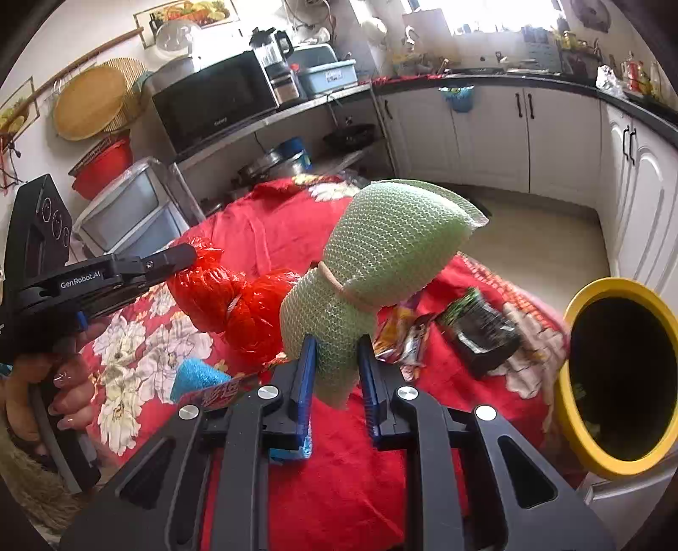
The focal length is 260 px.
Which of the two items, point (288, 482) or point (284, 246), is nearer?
point (288, 482)

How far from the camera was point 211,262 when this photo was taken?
18.0 centimetres

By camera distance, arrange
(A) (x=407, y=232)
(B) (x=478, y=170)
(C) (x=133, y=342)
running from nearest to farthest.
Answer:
(A) (x=407, y=232), (C) (x=133, y=342), (B) (x=478, y=170)

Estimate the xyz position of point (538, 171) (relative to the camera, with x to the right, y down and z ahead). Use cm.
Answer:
(102.3, -54.3, 94.3)

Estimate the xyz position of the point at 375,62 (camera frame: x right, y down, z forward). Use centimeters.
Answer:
(25.8, -145.0, 128.4)

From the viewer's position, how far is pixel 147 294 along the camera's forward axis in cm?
47.6

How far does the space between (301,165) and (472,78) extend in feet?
3.108

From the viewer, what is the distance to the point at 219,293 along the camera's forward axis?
6.63 inches

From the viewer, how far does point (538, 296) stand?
2.524 ft

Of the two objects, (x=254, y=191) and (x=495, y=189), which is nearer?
(x=254, y=191)

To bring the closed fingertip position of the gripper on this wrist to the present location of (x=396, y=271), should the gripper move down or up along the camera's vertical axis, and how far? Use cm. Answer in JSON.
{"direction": "up", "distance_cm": 4.0}

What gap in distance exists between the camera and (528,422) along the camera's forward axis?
14.4cm

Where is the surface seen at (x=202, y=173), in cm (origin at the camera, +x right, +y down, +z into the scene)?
(-65.1, -50.5, 106.3)

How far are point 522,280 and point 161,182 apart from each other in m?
1.405

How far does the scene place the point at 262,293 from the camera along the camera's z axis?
0.188 metres

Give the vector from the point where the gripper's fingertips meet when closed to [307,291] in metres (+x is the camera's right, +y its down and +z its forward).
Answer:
(-0.016, -0.030, 0.001)

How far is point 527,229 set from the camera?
102.2cm

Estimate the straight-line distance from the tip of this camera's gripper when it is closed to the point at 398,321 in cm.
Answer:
10.8

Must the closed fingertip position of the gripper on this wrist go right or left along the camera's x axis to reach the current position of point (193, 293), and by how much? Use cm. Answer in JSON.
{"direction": "left", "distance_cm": 10.2}

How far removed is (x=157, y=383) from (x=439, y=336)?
14.06 inches

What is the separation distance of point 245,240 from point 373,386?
18.06 inches

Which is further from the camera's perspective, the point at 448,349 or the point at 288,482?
the point at 448,349

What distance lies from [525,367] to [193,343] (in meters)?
0.381

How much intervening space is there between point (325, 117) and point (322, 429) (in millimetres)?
1749

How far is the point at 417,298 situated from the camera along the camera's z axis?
0.234 m

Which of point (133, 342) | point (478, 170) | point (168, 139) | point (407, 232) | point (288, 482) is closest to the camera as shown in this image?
point (407, 232)

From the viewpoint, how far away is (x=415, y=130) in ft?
4.168
